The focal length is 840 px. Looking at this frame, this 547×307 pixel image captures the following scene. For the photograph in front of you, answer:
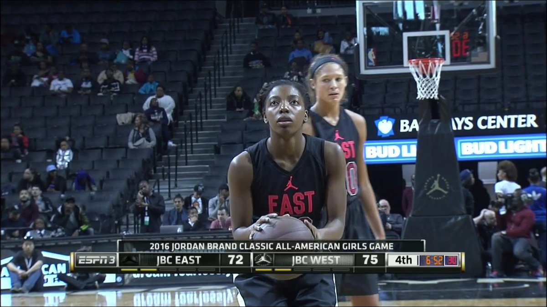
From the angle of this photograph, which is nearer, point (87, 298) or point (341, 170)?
point (341, 170)

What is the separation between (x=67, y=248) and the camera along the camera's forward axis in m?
11.6

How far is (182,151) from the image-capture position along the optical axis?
13555mm

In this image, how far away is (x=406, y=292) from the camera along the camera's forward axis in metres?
9.84

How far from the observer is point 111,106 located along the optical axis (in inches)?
637

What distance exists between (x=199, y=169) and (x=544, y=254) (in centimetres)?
487

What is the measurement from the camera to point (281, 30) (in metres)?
17.4

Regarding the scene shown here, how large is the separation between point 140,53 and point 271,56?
128 inches

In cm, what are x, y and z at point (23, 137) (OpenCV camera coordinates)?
(-456, -30, 1534)

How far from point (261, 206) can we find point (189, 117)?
1175cm

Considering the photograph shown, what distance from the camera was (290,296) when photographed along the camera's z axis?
11.1ft

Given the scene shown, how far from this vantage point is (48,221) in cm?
1275

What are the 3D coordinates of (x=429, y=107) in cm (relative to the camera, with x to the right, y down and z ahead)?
(201, -60, 1087)

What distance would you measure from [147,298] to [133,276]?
4.65ft

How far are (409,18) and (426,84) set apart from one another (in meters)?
0.88

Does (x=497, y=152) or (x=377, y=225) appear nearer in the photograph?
(x=377, y=225)

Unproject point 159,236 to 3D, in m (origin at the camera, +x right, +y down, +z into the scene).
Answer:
(-1.41, 1.03, 10.41)

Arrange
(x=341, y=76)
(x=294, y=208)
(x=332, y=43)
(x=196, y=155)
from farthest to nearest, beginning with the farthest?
(x=332, y=43) → (x=196, y=155) → (x=341, y=76) → (x=294, y=208)

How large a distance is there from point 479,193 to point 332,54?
8.78m

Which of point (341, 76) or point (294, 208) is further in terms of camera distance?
point (341, 76)

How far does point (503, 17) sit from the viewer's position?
53.4 ft

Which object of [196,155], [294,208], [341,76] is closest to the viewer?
[294,208]

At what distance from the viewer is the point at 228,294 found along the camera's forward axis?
33.3 feet
